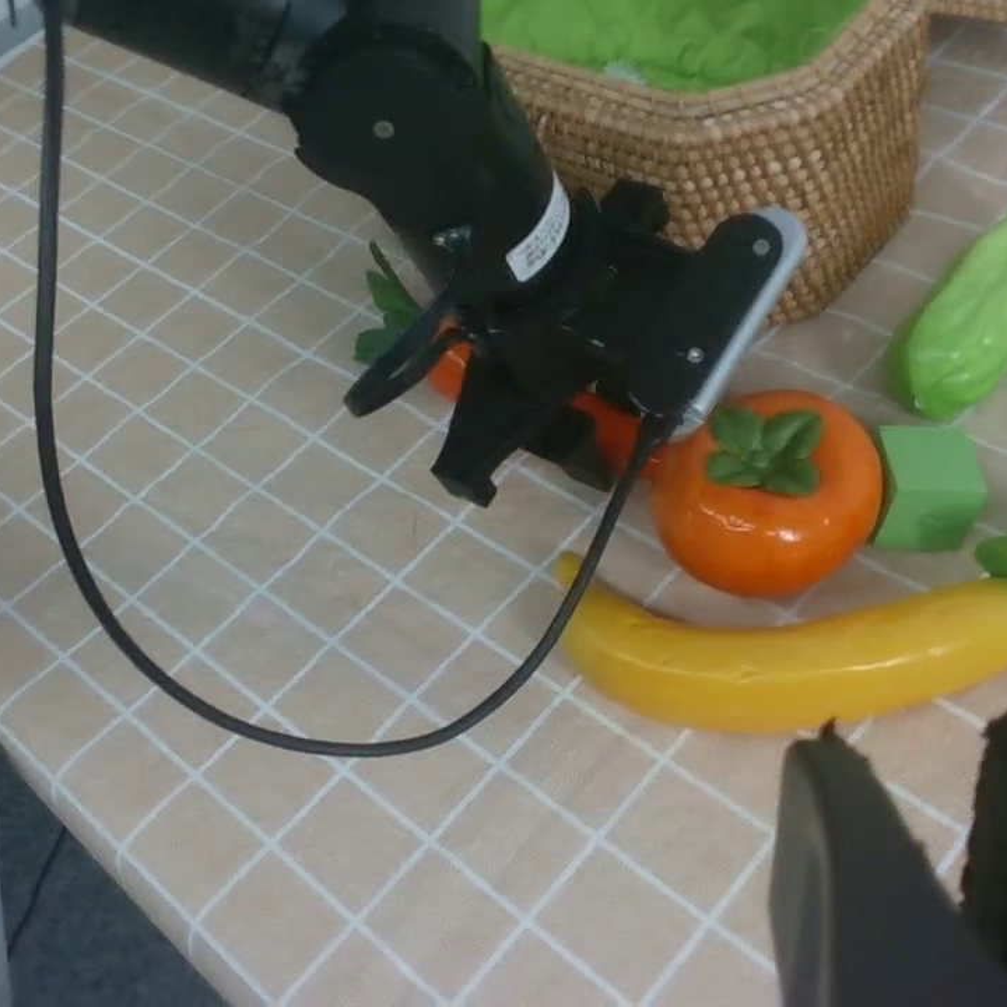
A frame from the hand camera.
Prompt: Does the width of the green cube near (937,491) fall short of 2 cm?
Response: no

Prompt: Going by the image alone, is the green cube near (937,491) on the right or the left of the long yellow banana near (776,680)?
Response: right

Prompt: Compared with the green cube near (937,491), is the basket near (795,141) down or up in the picture?
Response: up

Prompt: Compared to the long yellow banana near (776,680), is the basket near (795,141) down or up on screen?
Response: up

Prompt: Centring the basket near (795,141) horizontally in the frame: does it need to travel right or left?
Response: left

